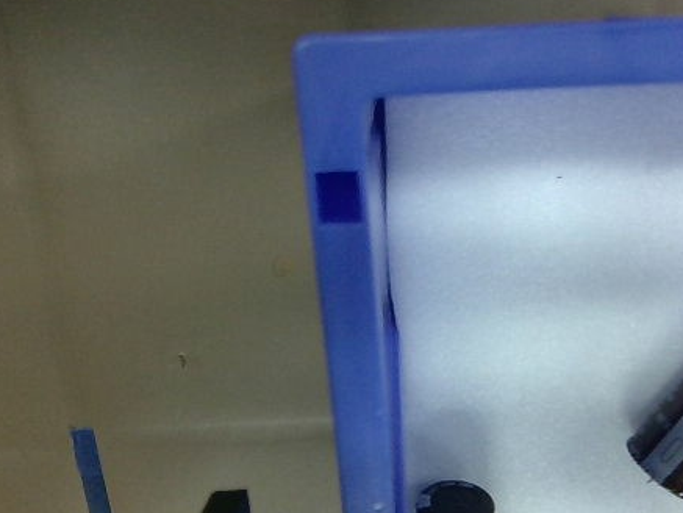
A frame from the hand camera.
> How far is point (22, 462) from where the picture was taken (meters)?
Around 0.319 m
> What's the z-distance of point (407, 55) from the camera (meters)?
Around 0.128 m
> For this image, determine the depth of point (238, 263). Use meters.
Around 0.284 m
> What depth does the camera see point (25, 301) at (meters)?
Around 0.296 m
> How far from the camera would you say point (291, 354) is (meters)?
Around 0.295 m
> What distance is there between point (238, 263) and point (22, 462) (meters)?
Around 0.134 m
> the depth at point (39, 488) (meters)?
Around 0.323 m
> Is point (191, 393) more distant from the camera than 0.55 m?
No
